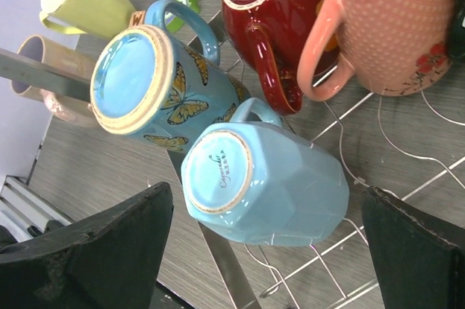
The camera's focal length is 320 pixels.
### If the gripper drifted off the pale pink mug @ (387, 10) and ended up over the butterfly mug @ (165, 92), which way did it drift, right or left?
left

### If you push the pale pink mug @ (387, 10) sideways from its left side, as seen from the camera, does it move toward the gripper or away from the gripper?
away from the gripper

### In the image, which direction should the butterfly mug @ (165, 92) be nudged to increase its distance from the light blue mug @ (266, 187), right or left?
left

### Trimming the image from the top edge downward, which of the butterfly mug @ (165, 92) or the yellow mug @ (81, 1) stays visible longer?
the butterfly mug

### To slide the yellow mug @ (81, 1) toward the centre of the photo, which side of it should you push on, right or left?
left

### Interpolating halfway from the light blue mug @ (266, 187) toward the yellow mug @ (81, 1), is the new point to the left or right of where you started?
left

